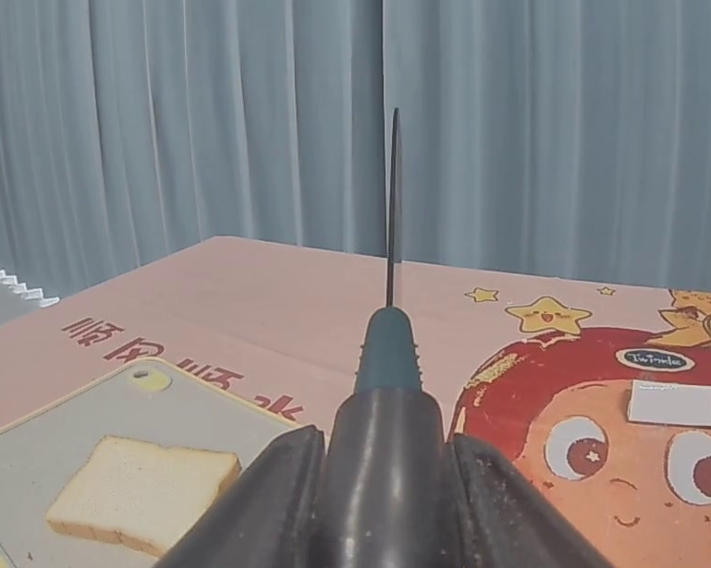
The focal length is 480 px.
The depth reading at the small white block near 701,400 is 28 cm.
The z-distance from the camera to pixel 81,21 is 149 cm.
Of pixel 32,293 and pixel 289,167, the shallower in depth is pixel 289,167.
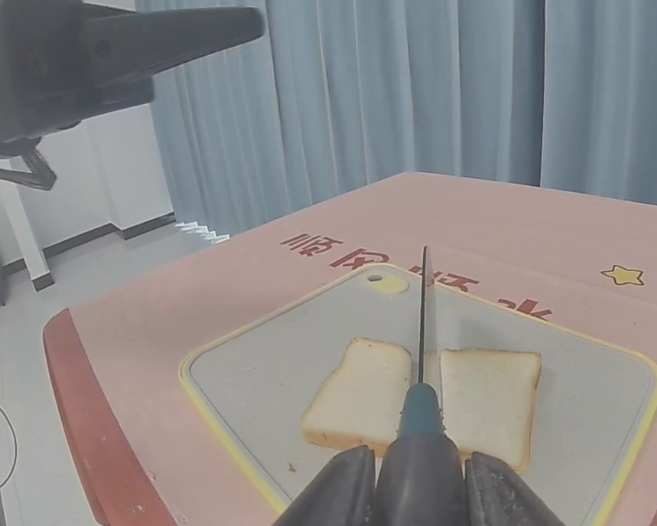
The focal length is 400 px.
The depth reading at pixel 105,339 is 33 cm.
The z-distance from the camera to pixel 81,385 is 27 cm.
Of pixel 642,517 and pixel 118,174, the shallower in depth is pixel 642,517.
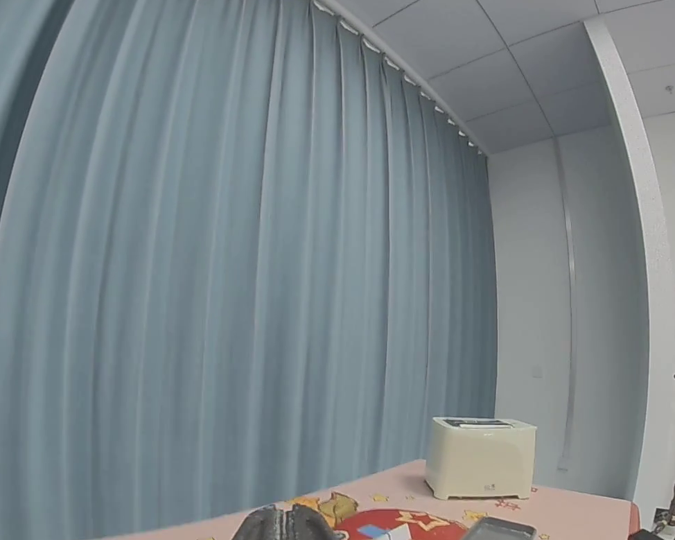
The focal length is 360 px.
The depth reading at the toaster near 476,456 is 69 cm.
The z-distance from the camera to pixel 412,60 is 225 cm.
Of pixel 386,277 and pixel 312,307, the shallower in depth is pixel 312,307.
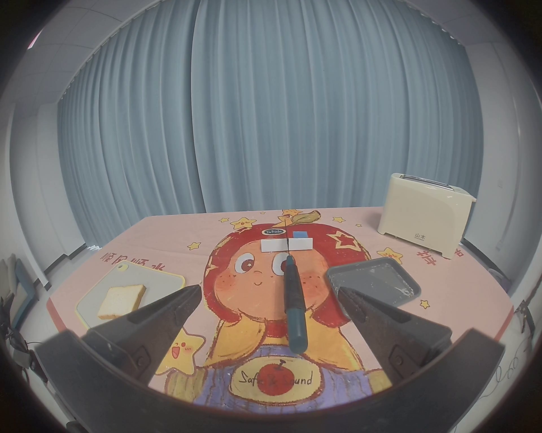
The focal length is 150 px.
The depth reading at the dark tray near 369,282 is 21 cm.
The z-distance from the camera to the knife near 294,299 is 15 cm.
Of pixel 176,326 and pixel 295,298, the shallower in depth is pixel 176,326.
